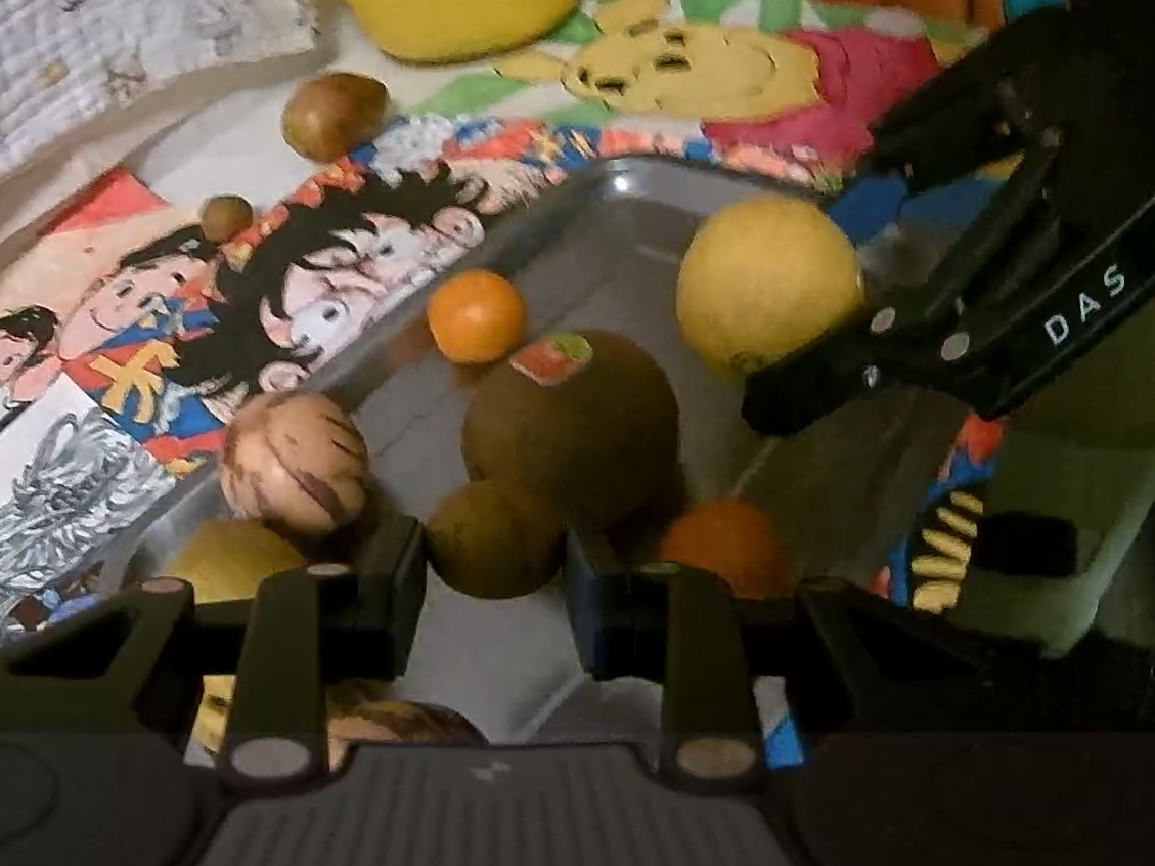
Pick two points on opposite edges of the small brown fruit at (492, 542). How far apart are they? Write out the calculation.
Physical span ≈ 2.5 cm
Opposite edges: (478, 598), (509, 482)
Apparent span = √((509 - 478)² + (598 - 482)²) = 120 px
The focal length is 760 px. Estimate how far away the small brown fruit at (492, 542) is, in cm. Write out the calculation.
Distance = focal length · physical span / apparent span = 760 · 2.5 / 120 = 15.8 cm
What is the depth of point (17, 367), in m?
0.368
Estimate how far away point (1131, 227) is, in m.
0.101
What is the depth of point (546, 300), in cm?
30.4
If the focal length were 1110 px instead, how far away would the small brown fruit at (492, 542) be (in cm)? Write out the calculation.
Distance = focal length · physical span / apparent span = 1110 · 2.5 / 120 = 23.1 cm
